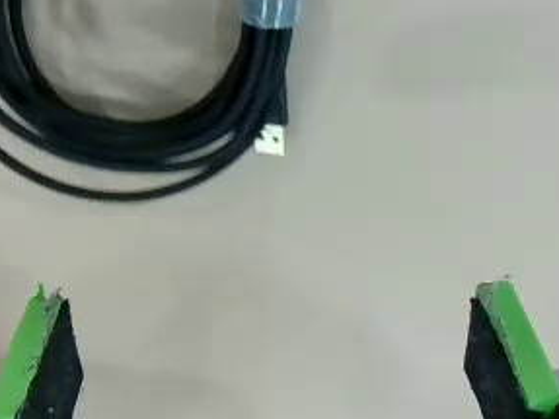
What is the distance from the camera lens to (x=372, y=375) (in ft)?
1.13

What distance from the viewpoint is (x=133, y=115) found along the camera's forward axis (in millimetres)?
263

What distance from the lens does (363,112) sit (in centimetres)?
26.9

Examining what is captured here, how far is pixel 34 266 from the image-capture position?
0.978 feet

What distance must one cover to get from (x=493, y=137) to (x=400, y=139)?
0.04 meters

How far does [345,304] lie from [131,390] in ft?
0.38

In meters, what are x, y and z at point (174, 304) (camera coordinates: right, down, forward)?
(-0.047, 0.043, 0.313)

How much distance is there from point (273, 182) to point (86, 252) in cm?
8.6

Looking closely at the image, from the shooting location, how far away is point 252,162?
0.28 metres

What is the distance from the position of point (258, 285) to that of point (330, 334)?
0.148 feet

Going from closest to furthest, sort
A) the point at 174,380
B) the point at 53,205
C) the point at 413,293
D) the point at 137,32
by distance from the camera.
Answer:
1. the point at 137,32
2. the point at 53,205
3. the point at 413,293
4. the point at 174,380

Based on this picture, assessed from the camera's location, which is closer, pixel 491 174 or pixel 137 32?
pixel 137 32

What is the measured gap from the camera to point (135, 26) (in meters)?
0.24

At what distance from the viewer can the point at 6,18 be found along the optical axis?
0.23 meters

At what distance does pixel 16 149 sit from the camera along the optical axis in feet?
0.88

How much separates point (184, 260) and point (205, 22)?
105mm

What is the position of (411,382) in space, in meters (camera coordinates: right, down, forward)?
(0.067, 0.089, 0.351)

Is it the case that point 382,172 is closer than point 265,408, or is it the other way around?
point 382,172

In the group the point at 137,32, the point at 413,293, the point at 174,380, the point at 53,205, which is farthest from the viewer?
the point at 174,380

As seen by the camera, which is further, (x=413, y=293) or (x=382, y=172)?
(x=413, y=293)

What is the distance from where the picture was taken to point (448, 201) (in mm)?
294

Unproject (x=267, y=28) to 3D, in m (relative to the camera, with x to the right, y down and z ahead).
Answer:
(-0.004, -0.059, 0.226)

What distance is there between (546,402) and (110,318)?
0.800ft
